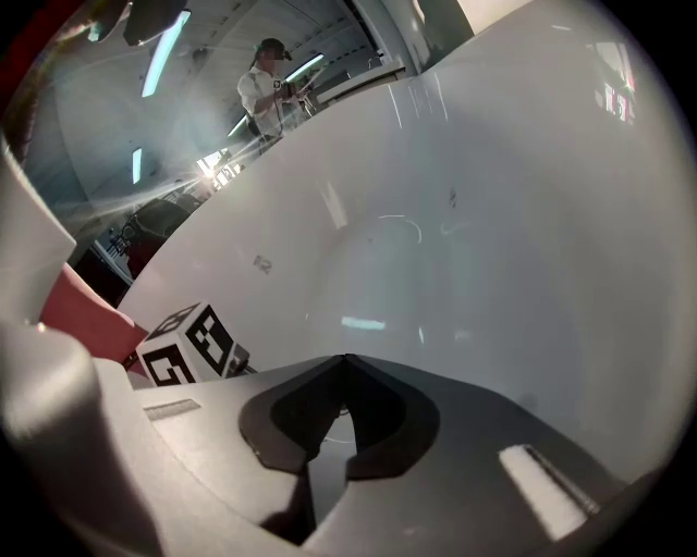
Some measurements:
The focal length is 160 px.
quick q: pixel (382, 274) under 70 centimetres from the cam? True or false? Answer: true
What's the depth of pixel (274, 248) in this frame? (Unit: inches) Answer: From the lens, pixel (274, 248) is about 19.7 inches away.
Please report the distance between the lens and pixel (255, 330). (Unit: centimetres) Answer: The range from the camera to pixel (255, 330) is 39.9 centimetres.
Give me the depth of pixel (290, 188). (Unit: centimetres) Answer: The distance between the lens and pixel (290, 188) is 57.3 centimetres.
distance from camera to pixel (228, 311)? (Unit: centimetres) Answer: The distance between the lens and pixel (228, 311) is 35.5 centimetres.
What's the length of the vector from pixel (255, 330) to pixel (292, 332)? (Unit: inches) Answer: Straight-line distance, pixel (255, 330) to pixel (292, 332): 4.5 inches.
